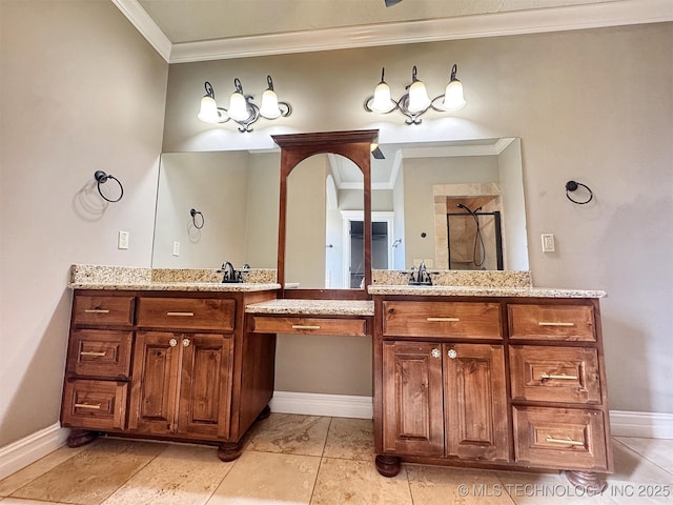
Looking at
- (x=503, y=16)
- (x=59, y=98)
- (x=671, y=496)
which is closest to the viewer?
(x=671, y=496)

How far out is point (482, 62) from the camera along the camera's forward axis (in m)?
1.92

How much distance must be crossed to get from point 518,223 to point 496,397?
1.08 metres

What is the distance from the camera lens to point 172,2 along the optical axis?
1824 mm

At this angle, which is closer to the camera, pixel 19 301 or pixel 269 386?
pixel 19 301

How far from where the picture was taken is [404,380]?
50.8 inches

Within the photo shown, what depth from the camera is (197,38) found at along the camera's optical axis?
82.4 inches

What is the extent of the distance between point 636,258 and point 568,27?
150 cm

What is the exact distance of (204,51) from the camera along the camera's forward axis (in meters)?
2.14

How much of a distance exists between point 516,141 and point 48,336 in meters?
2.81

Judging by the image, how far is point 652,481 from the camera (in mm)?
1251

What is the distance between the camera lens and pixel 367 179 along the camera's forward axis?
6.29ft

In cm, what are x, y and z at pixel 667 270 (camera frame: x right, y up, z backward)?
(191, -11, -167)

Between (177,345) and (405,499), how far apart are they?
1208mm

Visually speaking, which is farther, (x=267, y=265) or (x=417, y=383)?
(x=267, y=265)

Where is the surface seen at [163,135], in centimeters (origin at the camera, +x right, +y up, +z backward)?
(-129, 87, -215)

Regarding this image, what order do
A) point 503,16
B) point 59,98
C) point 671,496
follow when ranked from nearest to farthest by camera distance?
point 671,496
point 59,98
point 503,16

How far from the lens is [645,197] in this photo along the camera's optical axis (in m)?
1.71

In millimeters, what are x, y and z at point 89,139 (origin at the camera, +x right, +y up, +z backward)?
(-1368, 627, -1603)

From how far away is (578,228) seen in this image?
5.72ft

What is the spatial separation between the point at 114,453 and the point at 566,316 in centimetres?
220

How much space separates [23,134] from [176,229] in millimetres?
902

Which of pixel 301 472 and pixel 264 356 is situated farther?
pixel 264 356
